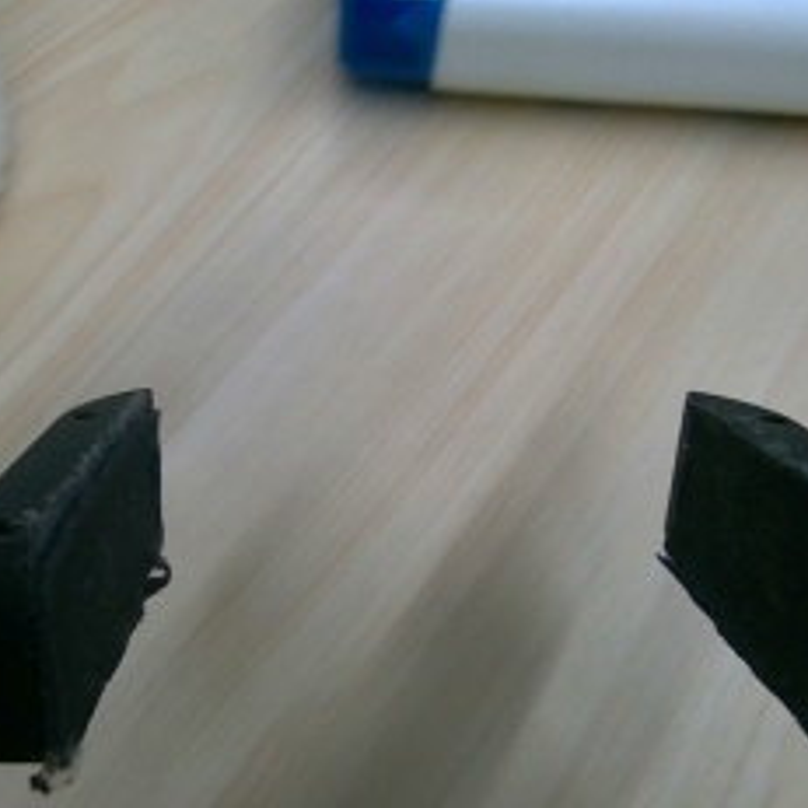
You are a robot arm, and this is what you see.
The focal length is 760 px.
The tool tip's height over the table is 2.3 cm.
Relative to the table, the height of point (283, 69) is 0.0 cm.
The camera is 13.0 cm above the table.
